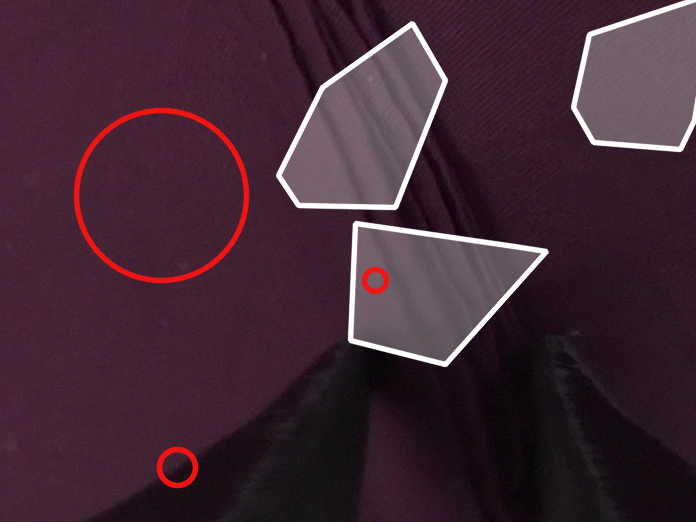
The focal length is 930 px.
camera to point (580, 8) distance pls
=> About 12.2 cm.
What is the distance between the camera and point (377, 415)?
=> Approximately 15.3 cm.
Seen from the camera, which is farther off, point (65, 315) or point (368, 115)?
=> Point (65, 315) sits farther back.
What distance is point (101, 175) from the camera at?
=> Its depth is about 15.9 cm.
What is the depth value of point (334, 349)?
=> Estimated at 14.1 cm.
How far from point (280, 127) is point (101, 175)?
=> About 3.6 cm.
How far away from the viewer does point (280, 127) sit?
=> Maybe 13.9 cm.
